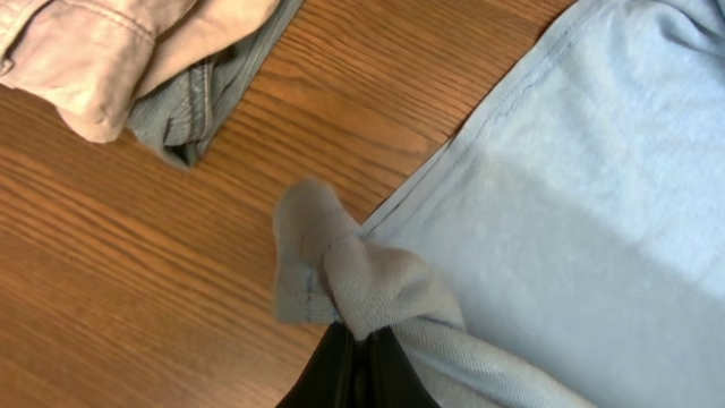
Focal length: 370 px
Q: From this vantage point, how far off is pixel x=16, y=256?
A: Maybe 22 centimetres.
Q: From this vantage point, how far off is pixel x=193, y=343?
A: Maybe 22 centimetres.
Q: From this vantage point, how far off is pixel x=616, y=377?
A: Maybe 22 centimetres.
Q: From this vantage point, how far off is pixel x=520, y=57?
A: Maybe 22 centimetres.
